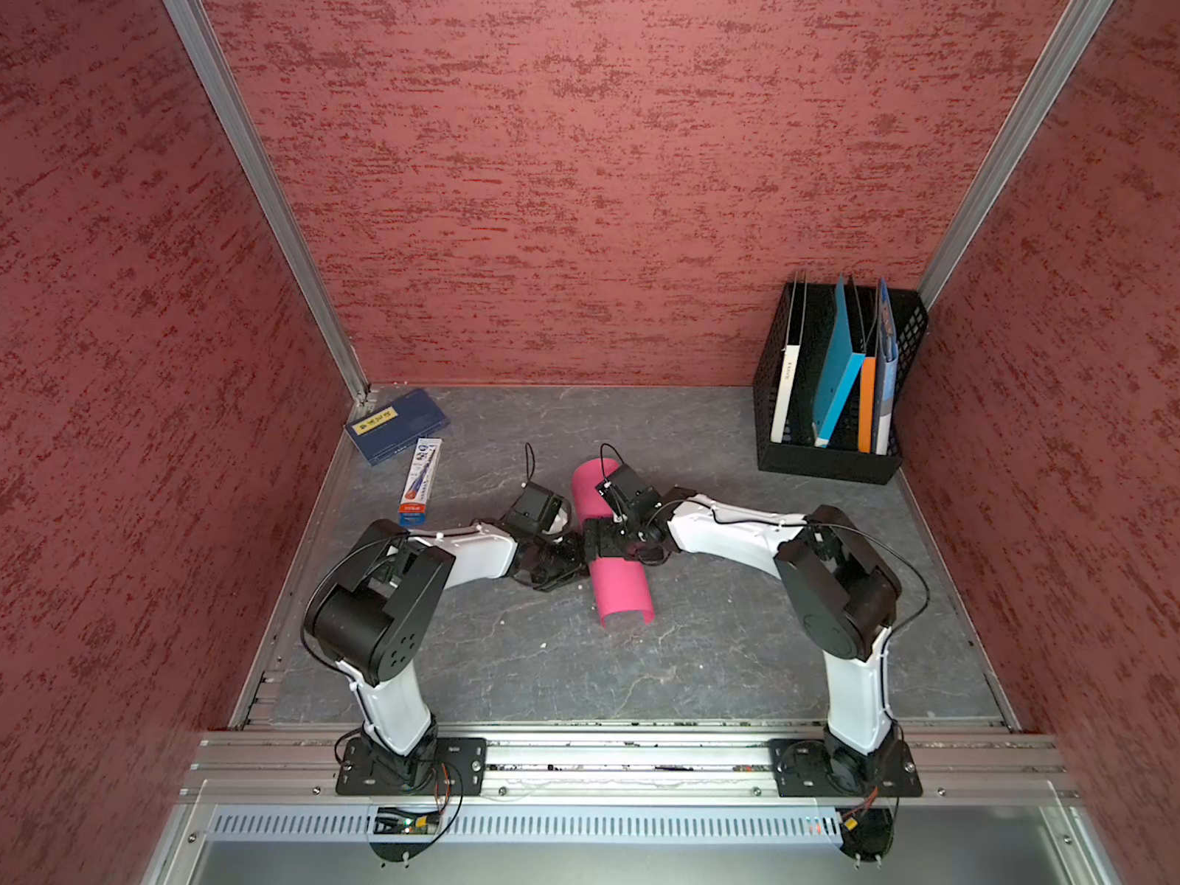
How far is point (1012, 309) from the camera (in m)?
0.856
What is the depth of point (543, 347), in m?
1.180
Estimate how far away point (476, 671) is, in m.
0.841
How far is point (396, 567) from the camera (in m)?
0.543
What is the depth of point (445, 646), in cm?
86.6
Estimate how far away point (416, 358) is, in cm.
121.5
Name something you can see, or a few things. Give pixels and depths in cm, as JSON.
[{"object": "black mesh file organizer", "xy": [912, 314], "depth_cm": 102.5}, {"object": "white book", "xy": [791, 346], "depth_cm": 88.0}, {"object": "blue magazine", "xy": [888, 361], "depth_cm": 85.7}, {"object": "orange book", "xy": [867, 400], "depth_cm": 92.9}, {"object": "teal folder", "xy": [838, 372], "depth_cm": 90.2}, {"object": "dark blue box", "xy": [396, 427], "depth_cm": 114.0}]
